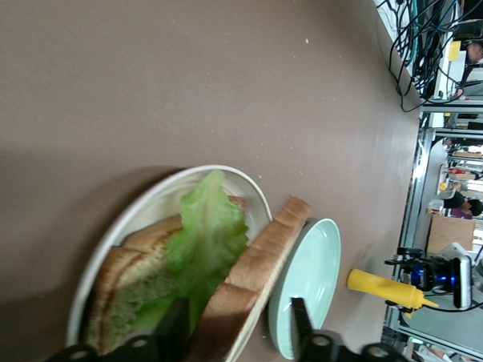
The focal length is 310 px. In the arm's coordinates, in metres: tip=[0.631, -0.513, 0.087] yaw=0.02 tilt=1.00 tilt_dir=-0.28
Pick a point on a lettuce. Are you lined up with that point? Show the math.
Lettuce: at (202, 254)
Going straight down, the gripper lands at: (158, 275)
Error right in the image ≈ 0.028 m
Error up in the image ≈ 0.004 m
Image right, in the arm's axes = (cos(yaw), sin(yaw)) = (cos(0.02), sin(0.02)) = (1.000, 0.020)
Image up, in the arm's axes = (-sin(yaw), cos(yaw)) = (-0.020, 1.000)
Move = error right · image right + error up · image up = 0.028 · (1.000, 0.020) + 0.004 · (-0.020, 1.000) = (0.028, 0.005) m
Goal = tip + move = (0.631, -0.513) + (0.028, 0.005) = (0.659, -0.508) m
Distance to move = √(0.028² + 0.005²) = 0.028 m
Lined up (within 0.02 m)? 0.028 ≥ 0.02, so no
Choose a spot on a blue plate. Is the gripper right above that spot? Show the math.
Blue plate: at (308, 276)
Going straight down, the gripper lands at: (158, 275)
Error right in the image ≈ 0.284 m
Error up in the image ≈ -0.171 m
Image right, in the arm's axes = (cos(yaw), sin(yaw)) = (cos(0.02), sin(0.02)) = (1.000, 0.020)
Image up, in the arm's axes = (-sin(yaw), cos(yaw)) = (-0.020, 1.000)
Move = error right · image right + error up · image up = 0.284 · (1.000, 0.020) + (-0.171) · (-0.020, 1.000) = (0.287, -0.165) m
Goal = tip + move = (0.631, -0.513) + (0.287, -0.165) = (0.918, -0.678) m
Distance to move = √(0.287² + (-0.165)²) = 0.331 m
Lined up (within 0.02 m)? 0.331 ≥ 0.02, so no
